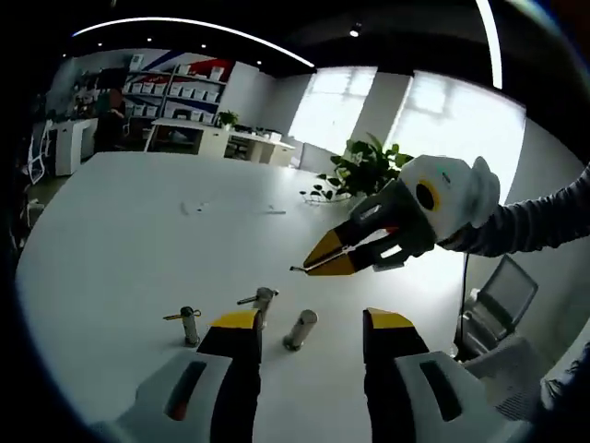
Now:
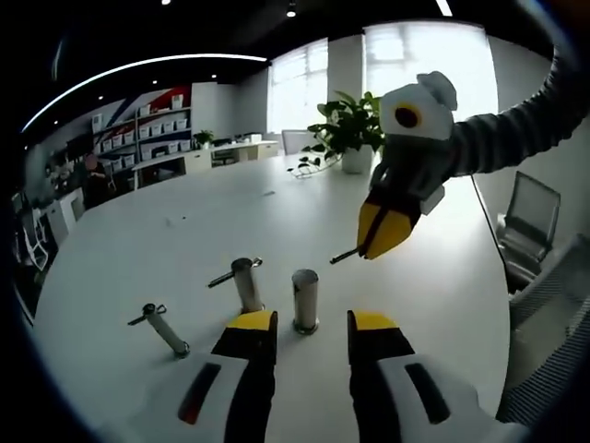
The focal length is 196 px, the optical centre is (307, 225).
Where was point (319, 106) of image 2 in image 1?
[348, 142]
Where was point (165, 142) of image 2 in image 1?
[190, 107]
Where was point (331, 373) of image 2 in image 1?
[304, 382]
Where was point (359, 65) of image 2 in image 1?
[397, 105]
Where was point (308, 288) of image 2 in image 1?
[308, 324]
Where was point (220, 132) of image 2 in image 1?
[245, 119]
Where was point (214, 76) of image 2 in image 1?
[259, 62]
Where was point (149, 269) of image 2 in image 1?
[162, 254]
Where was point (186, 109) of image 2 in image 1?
[222, 84]
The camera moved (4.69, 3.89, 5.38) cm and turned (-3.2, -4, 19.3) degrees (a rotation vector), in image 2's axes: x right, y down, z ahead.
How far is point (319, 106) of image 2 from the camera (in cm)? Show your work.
Same point in image 1: (348, 142)
Lens distortion: too large to triangulate
Estimated depth: about 73.3 cm
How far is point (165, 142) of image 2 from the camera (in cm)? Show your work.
Same point in image 1: (190, 107)
Lens distortion: too large to triangulate
Estimated depth: about 353.1 cm
